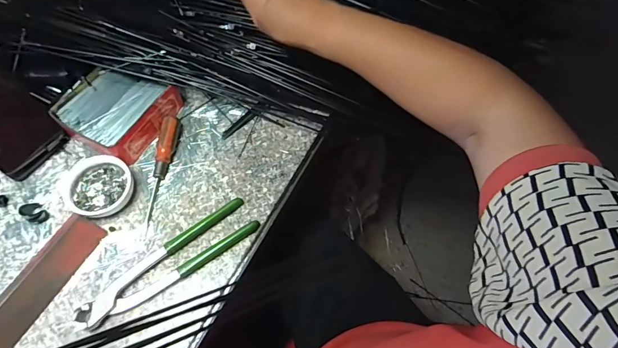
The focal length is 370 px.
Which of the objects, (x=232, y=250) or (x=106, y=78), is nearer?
(x=232, y=250)

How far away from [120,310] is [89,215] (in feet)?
0.370

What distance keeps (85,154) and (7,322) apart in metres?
0.200

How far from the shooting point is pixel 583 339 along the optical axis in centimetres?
17.6

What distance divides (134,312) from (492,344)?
341mm

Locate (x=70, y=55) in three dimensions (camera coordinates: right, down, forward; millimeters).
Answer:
(-290, -145, 449)

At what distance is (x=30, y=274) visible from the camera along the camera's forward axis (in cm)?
38.7

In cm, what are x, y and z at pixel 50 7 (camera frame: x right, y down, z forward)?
(-31.6, -20.4, 45.1)

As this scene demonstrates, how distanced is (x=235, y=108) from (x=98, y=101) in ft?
0.554

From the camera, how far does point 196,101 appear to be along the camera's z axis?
1.680 ft

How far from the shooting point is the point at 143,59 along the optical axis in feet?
1.509

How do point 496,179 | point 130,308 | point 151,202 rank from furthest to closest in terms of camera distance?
point 151,202 > point 130,308 > point 496,179

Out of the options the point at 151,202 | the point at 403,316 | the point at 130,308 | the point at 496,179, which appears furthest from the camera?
the point at 403,316

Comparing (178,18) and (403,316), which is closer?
(178,18)

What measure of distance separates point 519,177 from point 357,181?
72.5cm

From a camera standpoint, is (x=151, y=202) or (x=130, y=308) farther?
(x=151, y=202)

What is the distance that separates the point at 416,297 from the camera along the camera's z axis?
1.169 m

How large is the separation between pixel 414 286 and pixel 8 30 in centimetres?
116.0

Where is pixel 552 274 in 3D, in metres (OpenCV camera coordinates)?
(0.149, 0.061, 0.223)

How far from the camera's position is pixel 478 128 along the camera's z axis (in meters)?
0.324

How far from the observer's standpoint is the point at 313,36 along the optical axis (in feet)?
1.260

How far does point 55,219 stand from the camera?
431mm

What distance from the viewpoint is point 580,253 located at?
210 millimetres
